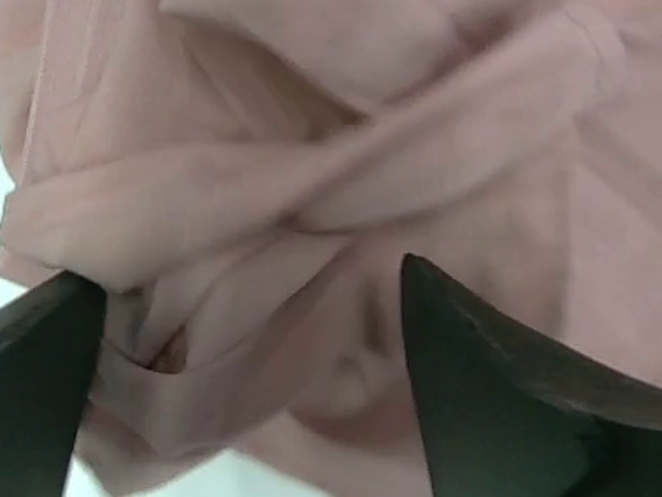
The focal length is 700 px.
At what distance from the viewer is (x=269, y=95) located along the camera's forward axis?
5.20 inches

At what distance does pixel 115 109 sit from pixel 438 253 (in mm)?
71

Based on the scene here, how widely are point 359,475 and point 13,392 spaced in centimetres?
8.6

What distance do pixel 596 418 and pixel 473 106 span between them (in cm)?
7.4

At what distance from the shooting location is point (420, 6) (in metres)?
0.125

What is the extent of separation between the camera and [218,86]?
0.425ft

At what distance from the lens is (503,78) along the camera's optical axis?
12.8 centimetres

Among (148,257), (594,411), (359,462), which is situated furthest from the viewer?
(359,462)

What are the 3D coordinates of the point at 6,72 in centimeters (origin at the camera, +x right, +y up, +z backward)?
(-8.0, 4.3, -16.0)

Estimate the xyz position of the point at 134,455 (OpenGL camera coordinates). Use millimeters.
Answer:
(-40, -41, -139)

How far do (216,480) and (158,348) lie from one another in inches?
3.90

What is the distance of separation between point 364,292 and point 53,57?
8.0 centimetres

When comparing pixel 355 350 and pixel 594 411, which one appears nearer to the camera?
pixel 594 411

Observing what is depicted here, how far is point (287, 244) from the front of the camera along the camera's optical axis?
0.435 feet

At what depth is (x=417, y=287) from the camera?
0.137 metres

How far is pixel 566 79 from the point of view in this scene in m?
0.130

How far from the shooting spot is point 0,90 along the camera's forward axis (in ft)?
0.531

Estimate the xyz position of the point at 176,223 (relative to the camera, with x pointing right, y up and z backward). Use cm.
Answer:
(-2.8, 0.4, -12.1)

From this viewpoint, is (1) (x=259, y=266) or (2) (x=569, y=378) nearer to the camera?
(2) (x=569, y=378)

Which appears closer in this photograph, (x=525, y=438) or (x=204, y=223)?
(x=525, y=438)

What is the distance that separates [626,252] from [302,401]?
0.240 ft

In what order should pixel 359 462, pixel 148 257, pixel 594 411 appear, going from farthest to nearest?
pixel 359 462, pixel 148 257, pixel 594 411

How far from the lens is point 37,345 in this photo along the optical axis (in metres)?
0.107
